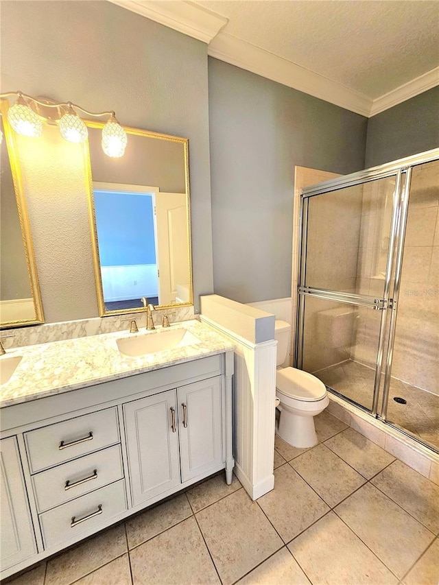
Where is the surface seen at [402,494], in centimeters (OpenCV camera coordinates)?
(100, 110, 133)

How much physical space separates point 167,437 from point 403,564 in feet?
3.73

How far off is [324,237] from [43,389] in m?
2.27

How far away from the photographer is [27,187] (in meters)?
1.19

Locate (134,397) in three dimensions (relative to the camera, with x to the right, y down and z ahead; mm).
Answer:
(-372, 458, 1066)

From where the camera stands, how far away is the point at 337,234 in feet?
7.56

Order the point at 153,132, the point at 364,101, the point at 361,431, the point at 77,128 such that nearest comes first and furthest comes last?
1. the point at 77,128
2. the point at 153,132
3. the point at 361,431
4. the point at 364,101

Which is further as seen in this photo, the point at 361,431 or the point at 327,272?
the point at 327,272

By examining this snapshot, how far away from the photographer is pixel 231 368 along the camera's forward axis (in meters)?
1.29

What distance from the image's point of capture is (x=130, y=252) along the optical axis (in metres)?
1.46

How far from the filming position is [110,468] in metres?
1.06

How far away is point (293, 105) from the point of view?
1.95 meters

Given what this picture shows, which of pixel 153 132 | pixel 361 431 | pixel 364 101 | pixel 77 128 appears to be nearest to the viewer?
pixel 77 128

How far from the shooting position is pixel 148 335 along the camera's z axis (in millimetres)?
1434

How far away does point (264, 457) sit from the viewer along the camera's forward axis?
4.30 ft

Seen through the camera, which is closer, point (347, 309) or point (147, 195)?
point (147, 195)

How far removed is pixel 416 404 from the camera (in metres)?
1.98

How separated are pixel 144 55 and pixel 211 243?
42.5 inches

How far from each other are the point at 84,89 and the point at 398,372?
10.4 ft

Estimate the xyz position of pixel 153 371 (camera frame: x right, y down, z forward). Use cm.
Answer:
(-29, 35, 109)

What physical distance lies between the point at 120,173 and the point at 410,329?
2.65 metres

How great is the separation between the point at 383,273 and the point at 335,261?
40 cm

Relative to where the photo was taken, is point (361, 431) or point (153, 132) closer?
point (153, 132)
